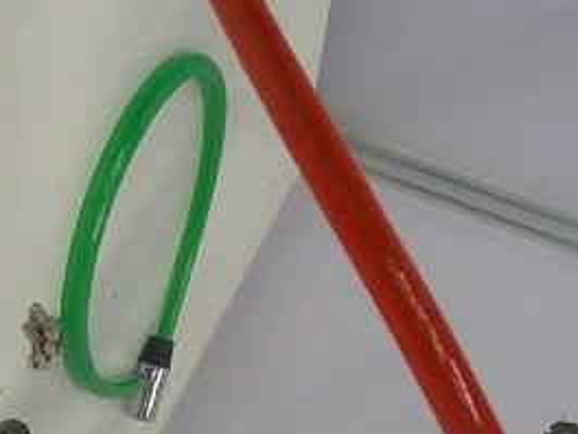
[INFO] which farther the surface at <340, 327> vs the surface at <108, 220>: the surface at <340, 327>
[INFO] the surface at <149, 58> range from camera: 0.43 meters
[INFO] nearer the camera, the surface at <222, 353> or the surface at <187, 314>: the surface at <187, 314>
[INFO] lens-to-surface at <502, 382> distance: 0.82 meters
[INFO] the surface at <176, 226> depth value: 0.56 meters
